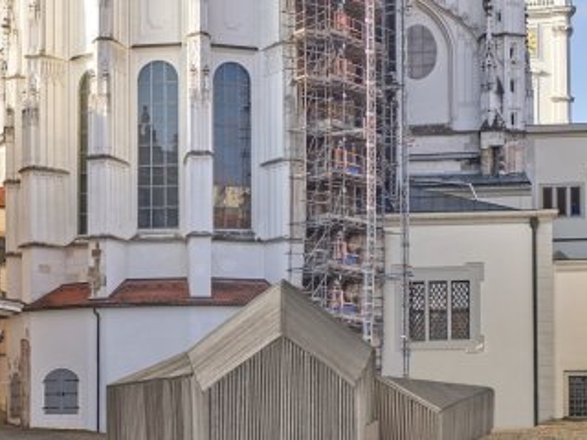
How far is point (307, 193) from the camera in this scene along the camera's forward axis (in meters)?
56.1

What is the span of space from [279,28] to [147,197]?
260 inches

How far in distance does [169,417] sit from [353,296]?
38491 mm

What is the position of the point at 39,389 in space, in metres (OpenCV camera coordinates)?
(-7.82, 5.23, 54.36)

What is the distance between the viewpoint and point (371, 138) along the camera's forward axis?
187 ft

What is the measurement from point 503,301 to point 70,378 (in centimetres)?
1422

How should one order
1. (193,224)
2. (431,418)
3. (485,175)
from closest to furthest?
(431,418)
(193,224)
(485,175)

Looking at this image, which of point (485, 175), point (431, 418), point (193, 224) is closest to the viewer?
point (431, 418)

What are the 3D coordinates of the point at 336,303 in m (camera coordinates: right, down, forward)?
(1.35, 2.61, 55.73)

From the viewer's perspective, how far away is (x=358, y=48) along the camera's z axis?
58.3m

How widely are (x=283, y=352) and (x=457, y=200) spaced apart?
41851 mm

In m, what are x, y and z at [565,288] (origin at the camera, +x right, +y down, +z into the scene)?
(9.75, 2.47, 64.36)

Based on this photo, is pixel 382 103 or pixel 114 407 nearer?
pixel 114 407

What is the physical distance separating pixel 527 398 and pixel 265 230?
33.4ft

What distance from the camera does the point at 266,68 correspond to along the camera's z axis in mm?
54763

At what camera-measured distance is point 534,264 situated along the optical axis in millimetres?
57921

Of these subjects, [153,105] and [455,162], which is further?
[455,162]

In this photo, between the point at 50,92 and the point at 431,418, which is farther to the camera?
the point at 50,92

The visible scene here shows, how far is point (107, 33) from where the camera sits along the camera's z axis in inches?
2093

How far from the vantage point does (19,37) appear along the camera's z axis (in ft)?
196

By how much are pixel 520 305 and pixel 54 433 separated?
51.8 feet

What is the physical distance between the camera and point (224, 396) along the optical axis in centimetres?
1786

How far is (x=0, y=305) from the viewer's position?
104 ft
